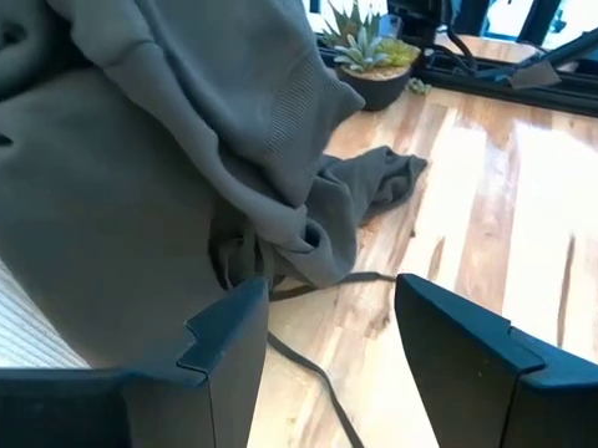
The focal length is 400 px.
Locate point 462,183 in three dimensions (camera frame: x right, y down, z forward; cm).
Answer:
(19.7, -4.9, 49.2)

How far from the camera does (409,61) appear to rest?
55.5cm

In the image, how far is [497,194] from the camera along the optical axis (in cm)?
47.9

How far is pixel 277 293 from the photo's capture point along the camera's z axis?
0.39 meters

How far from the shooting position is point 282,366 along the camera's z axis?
352 millimetres

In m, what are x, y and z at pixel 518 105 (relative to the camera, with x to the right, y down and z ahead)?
(0.328, -0.178, 0.610)

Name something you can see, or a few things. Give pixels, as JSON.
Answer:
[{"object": "garment", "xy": [132, 162]}]

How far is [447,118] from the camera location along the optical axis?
0.58 m

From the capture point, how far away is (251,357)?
86 mm

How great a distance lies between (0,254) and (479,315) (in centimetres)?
18.1

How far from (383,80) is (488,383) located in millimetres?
532

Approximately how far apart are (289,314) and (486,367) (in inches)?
12.94

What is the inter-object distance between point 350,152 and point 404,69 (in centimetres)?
13.9

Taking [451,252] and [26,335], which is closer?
[26,335]

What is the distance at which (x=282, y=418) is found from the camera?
1.065 ft

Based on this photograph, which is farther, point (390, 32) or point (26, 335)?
point (390, 32)

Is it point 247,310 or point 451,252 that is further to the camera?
point 451,252

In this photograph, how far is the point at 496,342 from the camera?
0.219ft
